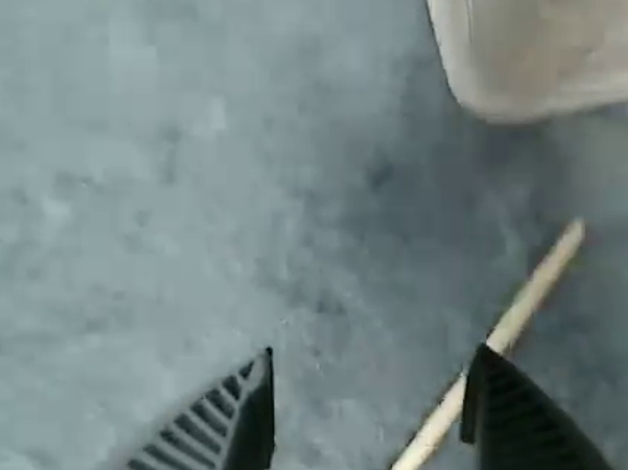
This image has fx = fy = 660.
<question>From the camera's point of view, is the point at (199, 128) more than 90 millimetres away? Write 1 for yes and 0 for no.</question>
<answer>1</answer>
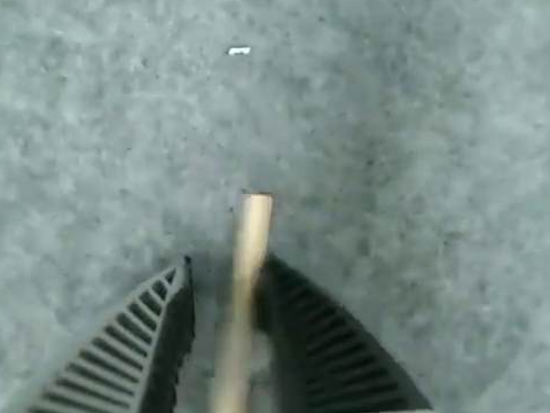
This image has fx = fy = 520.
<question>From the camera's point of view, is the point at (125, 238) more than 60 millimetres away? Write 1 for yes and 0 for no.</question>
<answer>1</answer>
